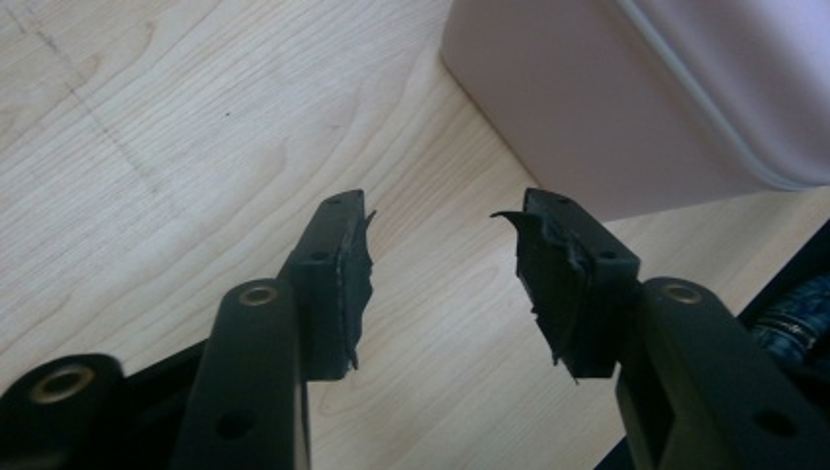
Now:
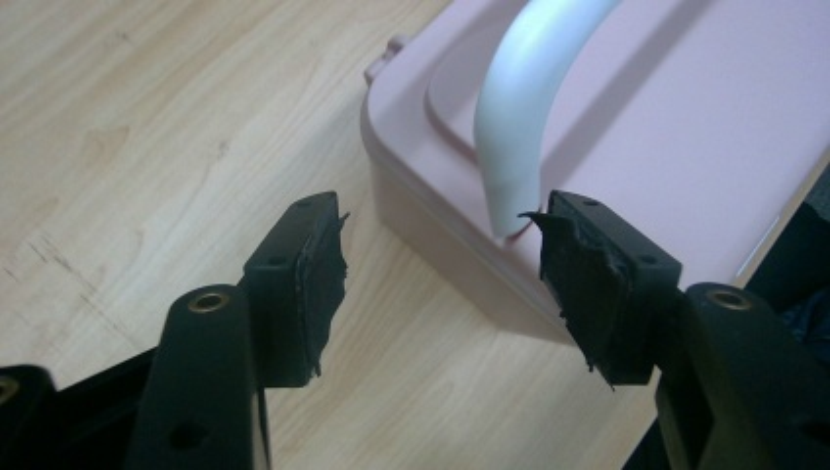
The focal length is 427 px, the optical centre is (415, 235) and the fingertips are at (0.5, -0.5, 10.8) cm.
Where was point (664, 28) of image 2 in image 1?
out of view
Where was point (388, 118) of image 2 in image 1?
out of view
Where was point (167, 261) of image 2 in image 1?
[180, 66]
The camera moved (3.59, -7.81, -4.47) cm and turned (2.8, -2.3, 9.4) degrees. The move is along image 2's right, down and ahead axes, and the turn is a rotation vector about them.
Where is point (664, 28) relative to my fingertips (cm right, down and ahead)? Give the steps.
Same point in image 1: out of view, so can't triangulate
Depth ≈ 20.1 cm
Right of the camera ≈ 11.9 cm
Down from the camera ≈ -9.9 cm
Offset = (right, down, depth) - fingertips = (11.9, -9.9, 20.1) - (0.5, -0.5, 10.8) = (11.4, -9.4, 9.3) cm
If I closed now, would that point be between the fingertips? no
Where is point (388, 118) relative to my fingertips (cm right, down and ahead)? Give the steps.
Same point in image 1: out of view, so can't triangulate
Depth ≈ 18.3 cm
Right of the camera = (x - centre x) * depth / focal length = (388 - 415) * 18.3 / 427 = -1.2 cm
Down from the camera = (y - centre y) * depth / focal length = (118 - 235) * 18.3 / 427 = -5.0 cm
Offset = (right, down, depth) - fingertips = (-1.2, -5.0, 18.3) - (0.5, -0.5, 10.8) = (-1.7, -4.5, 7.5) cm
If I closed now, would that point be between the fingertips? no
